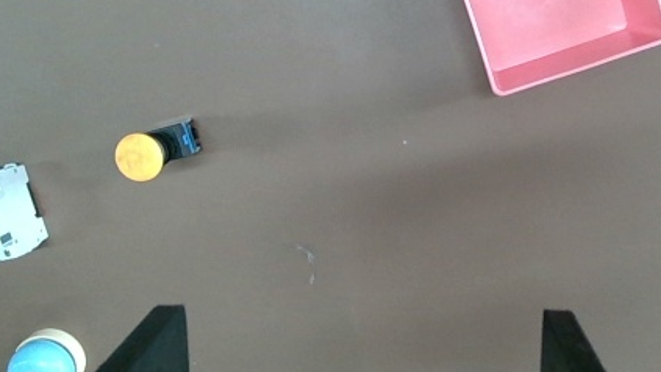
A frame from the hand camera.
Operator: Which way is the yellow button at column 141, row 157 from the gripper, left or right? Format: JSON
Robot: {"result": "left"}
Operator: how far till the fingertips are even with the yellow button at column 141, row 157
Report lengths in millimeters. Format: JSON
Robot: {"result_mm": 314}
